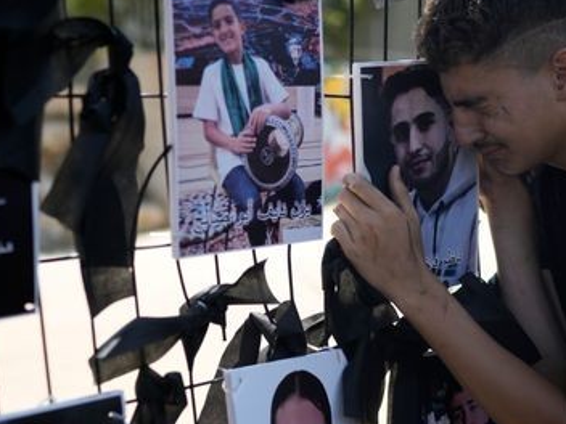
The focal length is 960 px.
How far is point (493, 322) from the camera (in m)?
1.044
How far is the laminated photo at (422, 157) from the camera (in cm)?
100.0
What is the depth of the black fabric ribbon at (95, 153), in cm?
79.3
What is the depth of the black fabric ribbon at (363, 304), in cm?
97.5
